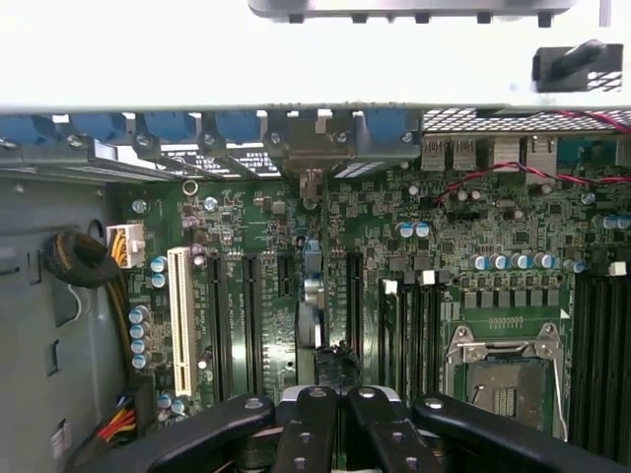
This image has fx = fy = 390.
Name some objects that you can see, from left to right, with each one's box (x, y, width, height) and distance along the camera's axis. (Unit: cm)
black cable bundle: [43, 231, 77, 58], 17.0 cm
white power connector: [106, 224, 40, 45], 21.2 cm
green motherboard: [119, 163, 512, 276], 23.7 cm
blue capacitor: [128, 305, 22, 19], 22.7 cm
blue capacitor: [129, 322, 20, 17], 22.7 cm
blue capacitor: [150, 256, 18, 17], 22.5 cm
blue capacitor: [151, 273, 16, 16], 22.5 cm
white PCI slot: [168, 247, 29, 149], 22.4 cm
black PCIe slot: [207, 254, 26, 148], 23.5 cm
black PCIe slot: [242, 254, 21, 140], 23.2 cm
black PCIe slot: [277, 253, 18, 45], 23.0 cm
black PCIe slot: [346, 252, 18, 115], 23.2 cm
black memory slot: [378, 280, 9, 106], 23.6 cm
black memory slot: [409, 285, 18, 115], 23.5 cm
blue capacitor: [415, 222, 15, 16], 22.8 cm
black memory slot: [421, 286, 22, 107], 24.1 cm
black memory slot: [569, 274, 24, 172], 24.9 cm
black memory slot: [587, 278, 24, 176], 24.1 cm
black memory slot: [602, 279, 24, 179], 24.8 cm

